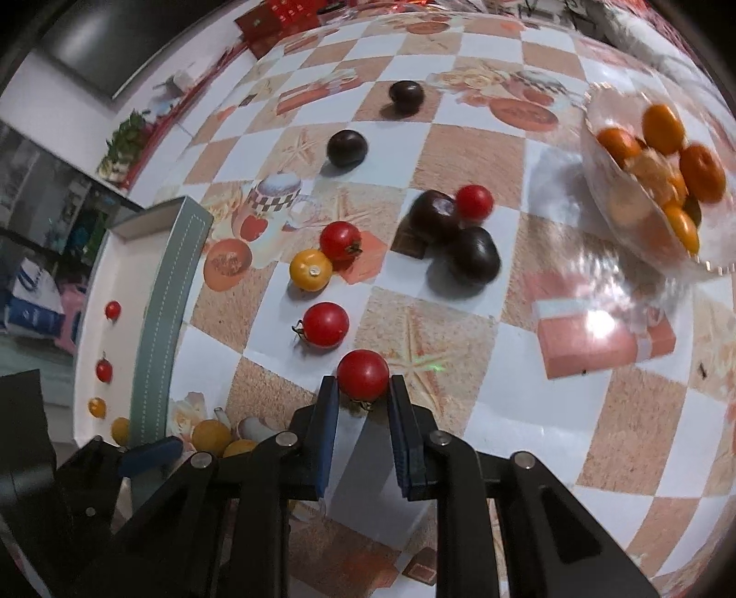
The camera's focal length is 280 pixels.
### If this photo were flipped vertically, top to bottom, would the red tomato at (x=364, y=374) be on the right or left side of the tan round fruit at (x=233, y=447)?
right

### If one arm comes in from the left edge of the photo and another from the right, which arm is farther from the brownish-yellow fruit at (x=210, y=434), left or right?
right

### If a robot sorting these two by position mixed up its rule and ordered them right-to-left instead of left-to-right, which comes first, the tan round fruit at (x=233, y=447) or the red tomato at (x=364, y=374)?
the red tomato

